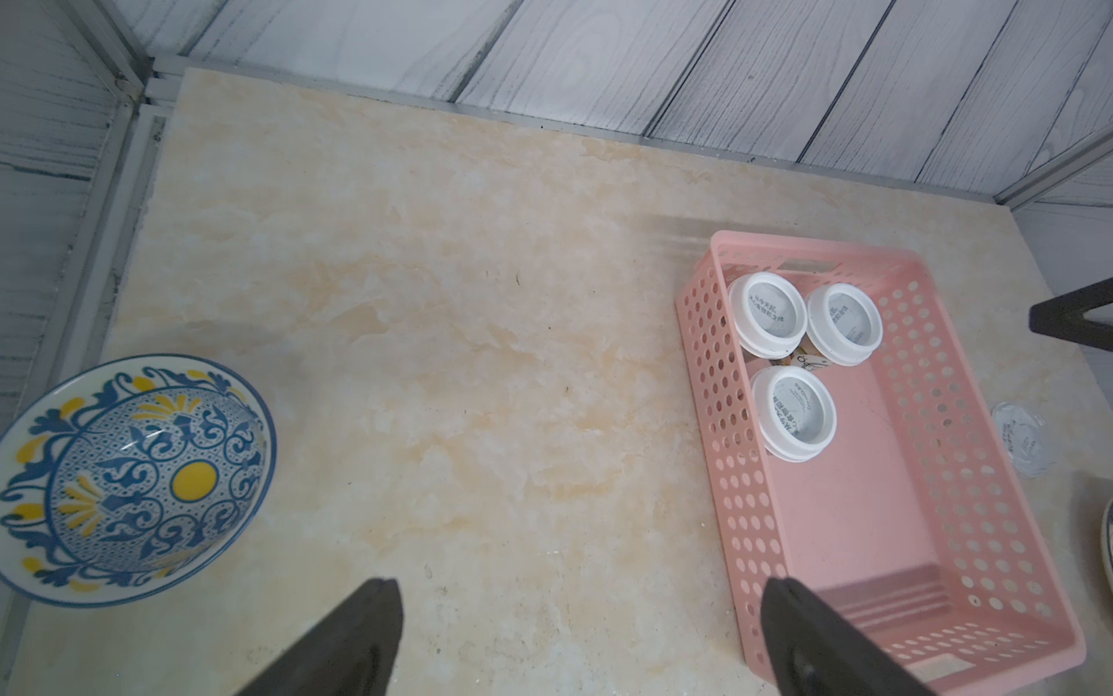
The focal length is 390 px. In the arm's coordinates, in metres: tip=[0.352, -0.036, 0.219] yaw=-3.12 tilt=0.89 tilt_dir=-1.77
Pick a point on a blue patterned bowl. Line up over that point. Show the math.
Blue patterned bowl: pixel (137, 460)
Where the gripper would land: (493, 554)
Gap right in the picture ≈ -0.218 m
Gap up in the picture ≈ 0.051 m
Picture right, in the arm's axes = (cos(yaw), sin(yaw)) = (cos(-3.12), sin(-3.12)) = (-1.000, -0.022)
Picture up, in the arm's axes = (-sin(yaw), cos(yaw)) = (0.022, -1.000)
Move = gap right × picture right + gap up × picture up = -0.218 × (-1.000, -0.022) + 0.051 × (0.022, -1.000) = (0.219, -0.046) m
Goal = tip + move = (0.352, -0.036) + (0.219, -0.046) = (0.571, -0.082) m
Distance to move = √(0.219² + (-0.046)²) = 0.224 m
Already lined up (within 0.02 m)? 0.224 ≥ 0.02, so no
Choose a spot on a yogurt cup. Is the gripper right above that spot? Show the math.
Yogurt cup: pixel (794, 404)
Where the gripper would land: (493, 554)
Gap right in the picture ≈ 0.218 m
Gap up in the picture ≈ 0.099 m
Picture right, in the arm's axes = (cos(yaw), sin(yaw)) = (cos(-3.12), sin(-3.12)) = (-1.000, -0.022)
Picture up, in the arm's axes = (-sin(yaw), cos(yaw)) = (0.022, -1.000)
Move = gap right × picture right + gap up × picture up = 0.218 × (-1.000, -0.022) + 0.099 × (0.022, -1.000) = (-0.216, -0.104) m
Goal = tip + move = (0.352, -0.036) + (-0.216, -0.104) = (0.136, -0.140) m
Distance to move = √((-0.216)² + (-0.104)²) = 0.240 m
Lined up (within 0.02 m)? 0.240 ≥ 0.02, so no
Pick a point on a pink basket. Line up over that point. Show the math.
Pink basket: pixel (898, 523)
Where the gripper would land: (493, 554)
Gap right in the picture ≈ 0.383 m
Gap up in the picture ≈ 0.022 m
Picture right, in the arm's axes = (cos(yaw), sin(yaw)) = (cos(-3.12), sin(-3.12)) = (-1.000, -0.022)
Picture up, in the arm's axes = (-sin(yaw), cos(yaw)) = (0.022, -1.000)
Move = gap right × picture right + gap up × picture up = 0.383 × (-1.000, -0.022) + 0.022 × (0.022, -1.000) = (-0.383, -0.030) m
Goal = tip + move = (0.352, -0.036) + (-0.383, -0.030) = (-0.031, -0.066) m
Distance to move = √((-0.383)² + (-0.030)²) = 0.384 m
Already lined up (within 0.02 m)? 0.384 ≥ 0.02, so no
